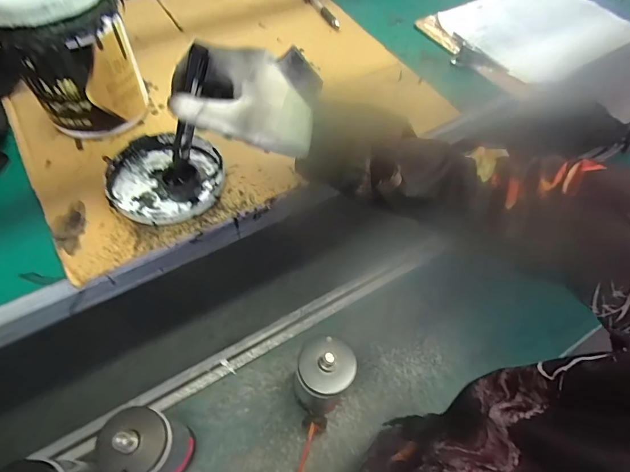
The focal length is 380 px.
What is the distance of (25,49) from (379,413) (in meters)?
0.706

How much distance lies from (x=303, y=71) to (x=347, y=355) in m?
0.399

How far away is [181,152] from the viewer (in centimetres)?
36.1

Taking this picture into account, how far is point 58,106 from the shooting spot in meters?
0.411

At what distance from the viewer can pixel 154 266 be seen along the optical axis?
16.46 inches

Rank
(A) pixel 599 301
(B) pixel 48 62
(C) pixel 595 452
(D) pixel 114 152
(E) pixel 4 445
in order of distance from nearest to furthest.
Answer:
(C) pixel 595 452
(A) pixel 599 301
(B) pixel 48 62
(D) pixel 114 152
(E) pixel 4 445

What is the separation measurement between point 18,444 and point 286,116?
0.732 m

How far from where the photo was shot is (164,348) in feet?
2.419

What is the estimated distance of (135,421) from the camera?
0.464 metres

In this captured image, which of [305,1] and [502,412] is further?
[305,1]

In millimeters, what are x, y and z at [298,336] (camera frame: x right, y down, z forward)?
(-32, 195, 747)

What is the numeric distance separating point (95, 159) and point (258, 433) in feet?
1.642

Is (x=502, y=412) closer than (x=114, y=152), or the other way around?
(x=502, y=412)

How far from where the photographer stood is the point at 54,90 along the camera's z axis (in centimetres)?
39.4

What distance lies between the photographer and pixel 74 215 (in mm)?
391

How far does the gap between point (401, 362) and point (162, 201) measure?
54.9 cm

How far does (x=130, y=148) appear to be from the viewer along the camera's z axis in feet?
1.423

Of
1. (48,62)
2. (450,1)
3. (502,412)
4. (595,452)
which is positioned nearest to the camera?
(595,452)

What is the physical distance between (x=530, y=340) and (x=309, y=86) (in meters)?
0.665

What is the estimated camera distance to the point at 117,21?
0.395 m

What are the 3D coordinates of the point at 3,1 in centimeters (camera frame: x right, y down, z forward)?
(-26.5, -19.9, 32.7)

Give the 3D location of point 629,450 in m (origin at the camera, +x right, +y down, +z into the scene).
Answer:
(0.175, 0.120, 0.215)
